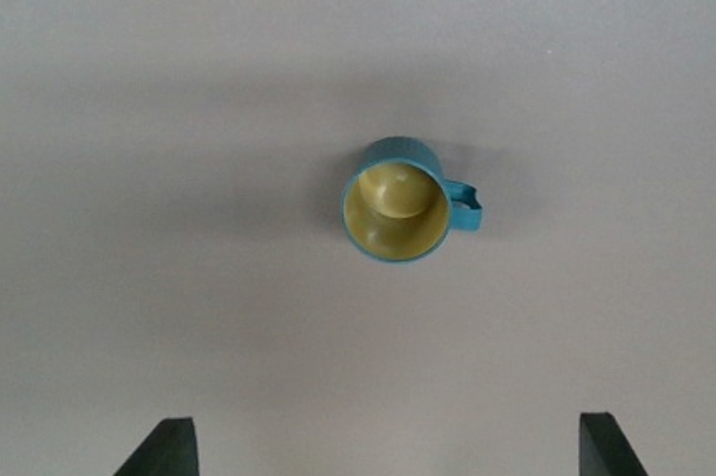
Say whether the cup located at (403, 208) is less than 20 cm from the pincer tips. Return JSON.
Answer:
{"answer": false}
